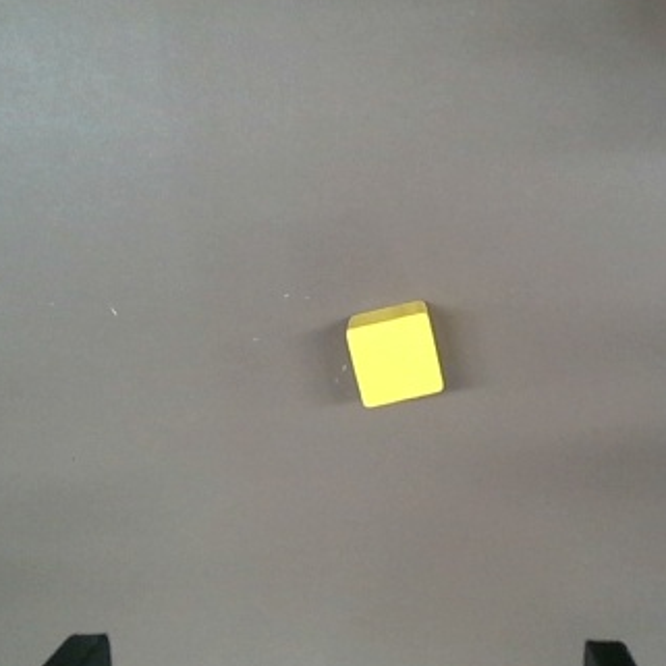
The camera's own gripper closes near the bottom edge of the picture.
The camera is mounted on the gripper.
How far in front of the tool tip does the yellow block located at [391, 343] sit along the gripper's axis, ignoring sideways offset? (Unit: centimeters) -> 31.4
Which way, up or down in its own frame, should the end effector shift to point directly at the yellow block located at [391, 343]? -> up
